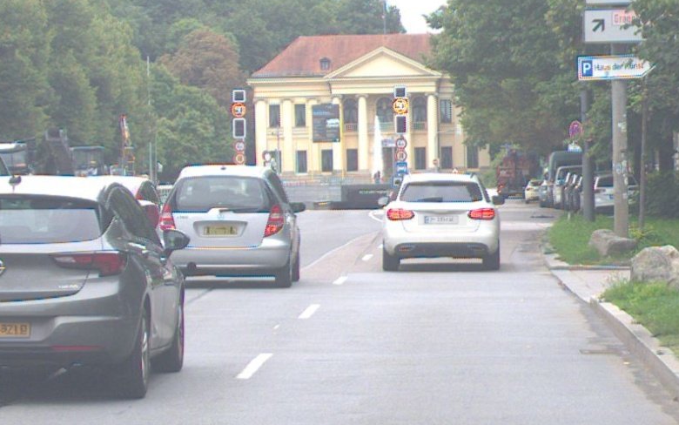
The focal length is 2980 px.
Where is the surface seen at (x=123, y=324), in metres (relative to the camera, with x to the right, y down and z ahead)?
(-1.33, 0.68, 18.47)

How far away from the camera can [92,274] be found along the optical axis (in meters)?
18.6

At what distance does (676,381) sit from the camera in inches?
779

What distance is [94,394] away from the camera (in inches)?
744

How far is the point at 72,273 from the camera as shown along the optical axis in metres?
18.6

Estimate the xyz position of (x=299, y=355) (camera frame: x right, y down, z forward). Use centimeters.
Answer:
(-30, 108, 2268)

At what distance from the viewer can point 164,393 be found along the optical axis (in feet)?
62.2

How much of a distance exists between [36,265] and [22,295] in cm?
21

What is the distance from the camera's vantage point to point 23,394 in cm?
1877

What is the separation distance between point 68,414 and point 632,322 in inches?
391

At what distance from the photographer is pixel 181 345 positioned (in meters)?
20.4

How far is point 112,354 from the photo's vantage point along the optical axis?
18.5 m

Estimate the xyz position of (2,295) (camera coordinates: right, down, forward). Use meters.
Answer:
(-2.07, 0.51, 18.43)

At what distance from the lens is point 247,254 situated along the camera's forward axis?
37333mm
